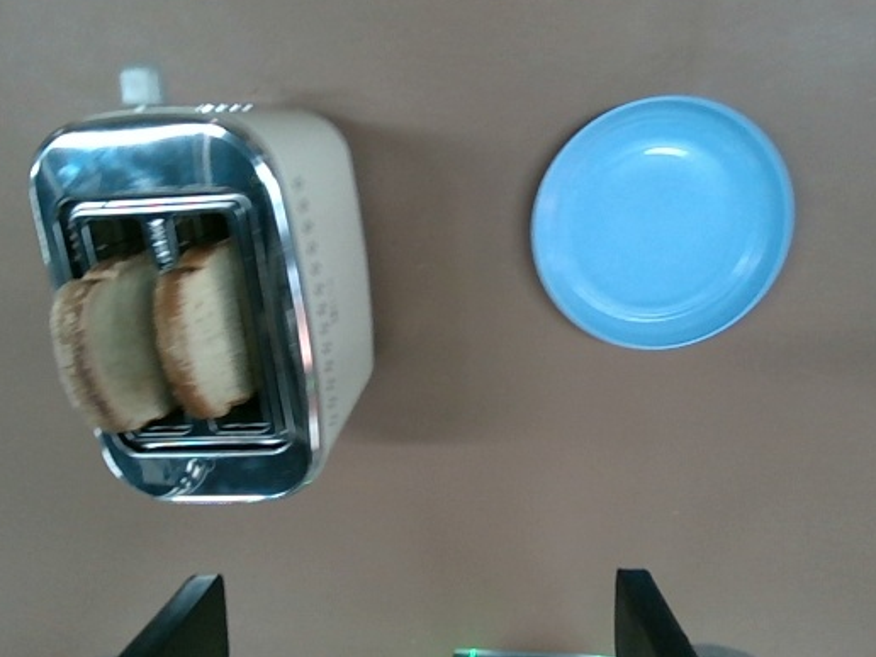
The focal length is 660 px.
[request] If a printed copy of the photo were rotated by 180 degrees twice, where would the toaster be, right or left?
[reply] left
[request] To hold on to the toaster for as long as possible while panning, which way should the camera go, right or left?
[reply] left
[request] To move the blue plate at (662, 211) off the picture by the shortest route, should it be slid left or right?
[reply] right
